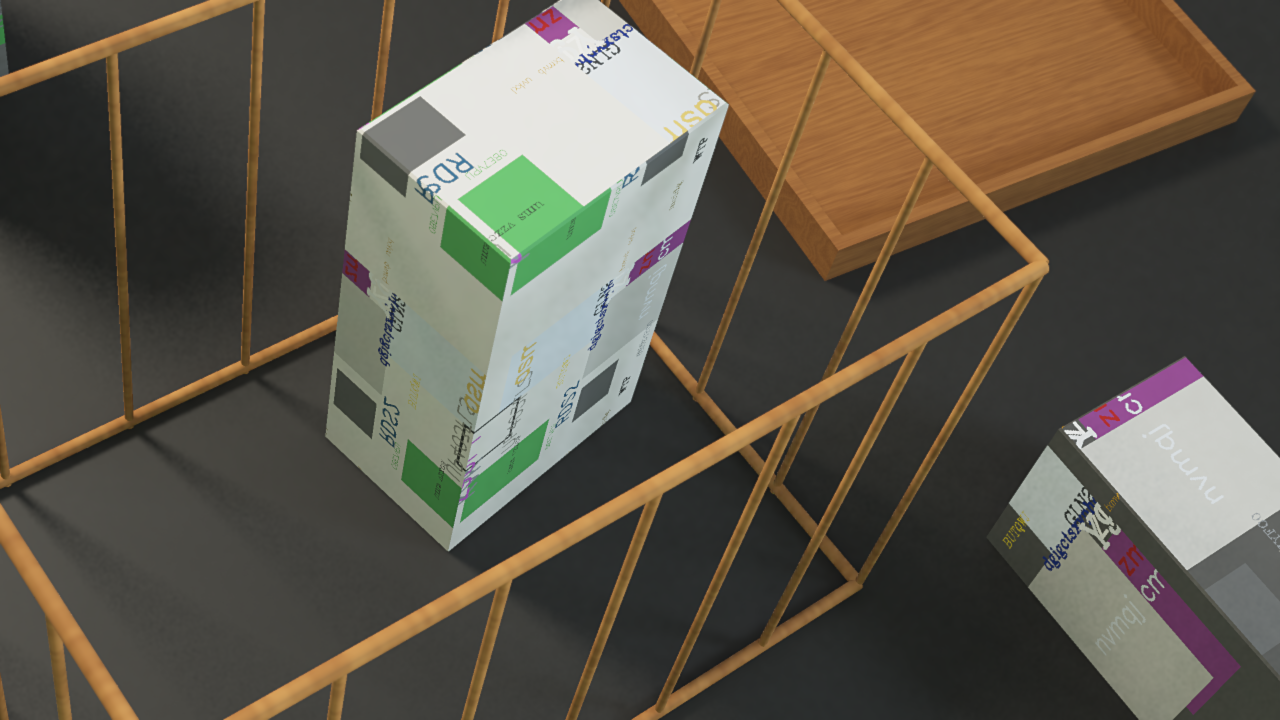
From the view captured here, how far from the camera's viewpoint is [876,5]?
856 millimetres

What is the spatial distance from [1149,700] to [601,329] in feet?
0.751

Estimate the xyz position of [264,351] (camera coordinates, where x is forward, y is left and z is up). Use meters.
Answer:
(0.692, 0.133, 0.003)

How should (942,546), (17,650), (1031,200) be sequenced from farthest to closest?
1. (1031,200)
2. (942,546)
3. (17,650)

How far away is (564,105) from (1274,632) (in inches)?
11.02

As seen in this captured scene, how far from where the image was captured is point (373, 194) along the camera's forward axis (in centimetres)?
56.5

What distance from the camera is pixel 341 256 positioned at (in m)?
0.728

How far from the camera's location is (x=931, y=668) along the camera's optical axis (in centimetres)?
67.5

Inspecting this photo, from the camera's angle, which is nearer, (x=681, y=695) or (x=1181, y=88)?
(x=681, y=695)

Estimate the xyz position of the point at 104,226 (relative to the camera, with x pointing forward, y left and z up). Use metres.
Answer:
(0.716, 0.197, 0.049)

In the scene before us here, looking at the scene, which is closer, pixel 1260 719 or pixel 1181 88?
pixel 1260 719

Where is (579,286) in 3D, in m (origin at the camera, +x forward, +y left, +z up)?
(0.589, 0.018, 0.022)

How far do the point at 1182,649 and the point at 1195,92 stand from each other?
12.33 inches

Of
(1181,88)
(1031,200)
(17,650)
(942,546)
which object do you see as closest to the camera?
(17,650)

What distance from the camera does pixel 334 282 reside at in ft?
2.365

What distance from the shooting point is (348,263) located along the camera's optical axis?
599 millimetres

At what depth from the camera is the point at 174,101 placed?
2.478 ft

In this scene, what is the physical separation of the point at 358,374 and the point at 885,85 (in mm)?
300

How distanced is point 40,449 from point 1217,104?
50.3cm

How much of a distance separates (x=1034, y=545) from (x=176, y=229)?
1.090 ft

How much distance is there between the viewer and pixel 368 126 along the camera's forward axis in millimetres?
551

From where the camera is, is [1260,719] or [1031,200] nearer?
[1260,719]

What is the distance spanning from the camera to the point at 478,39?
804mm
